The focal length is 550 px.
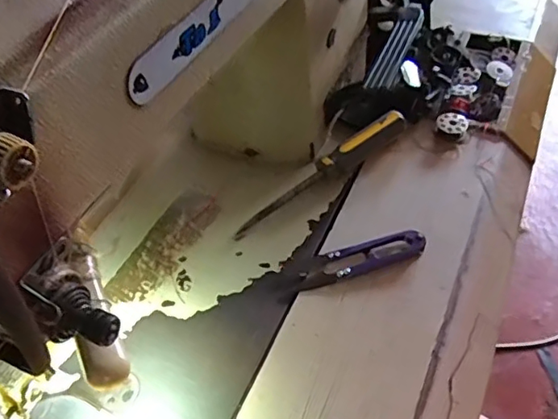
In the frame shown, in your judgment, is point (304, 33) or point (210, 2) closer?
point (210, 2)

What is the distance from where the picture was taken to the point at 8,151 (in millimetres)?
147

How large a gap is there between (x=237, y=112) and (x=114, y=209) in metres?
0.121

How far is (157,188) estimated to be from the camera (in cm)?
43.8

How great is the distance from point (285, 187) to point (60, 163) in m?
0.250

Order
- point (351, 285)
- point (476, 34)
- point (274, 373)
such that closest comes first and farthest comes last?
point (274, 373) < point (351, 285) < point (476, 34)

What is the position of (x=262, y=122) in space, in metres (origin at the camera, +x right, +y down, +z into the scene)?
(-0.013, -0.068, 0.431)

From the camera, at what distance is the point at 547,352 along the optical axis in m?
1.143

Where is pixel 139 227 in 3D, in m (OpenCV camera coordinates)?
(-0.104, 0.014, 0.412)

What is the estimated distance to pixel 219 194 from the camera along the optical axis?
0.430 metres

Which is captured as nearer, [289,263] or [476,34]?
[289,263]

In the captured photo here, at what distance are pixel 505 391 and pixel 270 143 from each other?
87.7cm

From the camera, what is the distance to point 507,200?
42.6 cm

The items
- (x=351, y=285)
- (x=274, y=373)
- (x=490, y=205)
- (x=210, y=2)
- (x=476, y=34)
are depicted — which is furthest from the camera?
(x=476, y=34)

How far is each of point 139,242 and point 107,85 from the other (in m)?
0.212

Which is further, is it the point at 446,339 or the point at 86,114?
the point at 446,339

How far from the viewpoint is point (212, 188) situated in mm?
434

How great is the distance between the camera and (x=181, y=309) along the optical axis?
36.1cm

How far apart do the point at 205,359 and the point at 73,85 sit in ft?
0.660

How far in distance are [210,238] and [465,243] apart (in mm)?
182

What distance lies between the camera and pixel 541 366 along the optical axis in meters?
1.112

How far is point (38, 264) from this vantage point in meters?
0.202

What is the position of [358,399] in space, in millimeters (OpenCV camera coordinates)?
(45, 109, 316)
